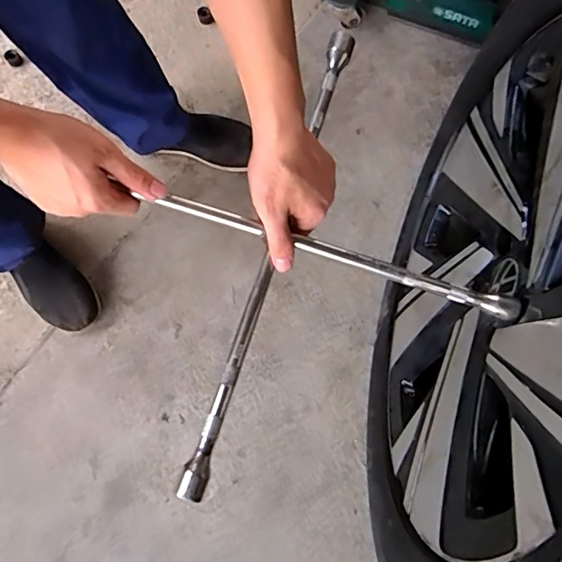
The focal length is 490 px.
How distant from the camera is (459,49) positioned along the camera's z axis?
97.0cm

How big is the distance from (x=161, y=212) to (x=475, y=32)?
71.5cm

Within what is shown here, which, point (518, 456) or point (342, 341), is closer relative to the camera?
point (518, 456)

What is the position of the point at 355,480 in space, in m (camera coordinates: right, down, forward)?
(0.125, 0.331, 0.817)

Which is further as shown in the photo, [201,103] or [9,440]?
[201,103]

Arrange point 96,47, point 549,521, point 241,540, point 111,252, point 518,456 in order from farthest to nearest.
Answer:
1. point 111,252
2. point 241,540
3. point 96,47
4. point 518,456
5. point 549,521

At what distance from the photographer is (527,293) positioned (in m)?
0.479

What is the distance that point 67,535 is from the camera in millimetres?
797

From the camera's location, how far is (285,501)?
32.15 inches

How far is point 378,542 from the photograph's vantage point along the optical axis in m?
0.566

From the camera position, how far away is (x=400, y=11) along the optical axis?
0.992 m

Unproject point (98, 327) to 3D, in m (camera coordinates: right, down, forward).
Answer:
(-0.323, 0.082, 0.876)

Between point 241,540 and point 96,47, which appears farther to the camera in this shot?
point 241,540

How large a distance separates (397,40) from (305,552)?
3.242 ft

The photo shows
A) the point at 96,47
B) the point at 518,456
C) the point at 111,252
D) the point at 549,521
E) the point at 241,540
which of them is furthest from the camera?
the point at 111,252

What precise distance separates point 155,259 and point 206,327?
159 mm

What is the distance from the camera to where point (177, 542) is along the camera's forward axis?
2.621 ft

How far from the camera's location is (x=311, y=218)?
1.539 feet

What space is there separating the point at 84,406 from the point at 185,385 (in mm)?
174

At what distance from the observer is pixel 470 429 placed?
1.602 ft

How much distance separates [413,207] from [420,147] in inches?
8.95

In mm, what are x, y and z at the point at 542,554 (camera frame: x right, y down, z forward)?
(158, 166, 296)

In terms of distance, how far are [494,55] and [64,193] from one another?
0.536 m
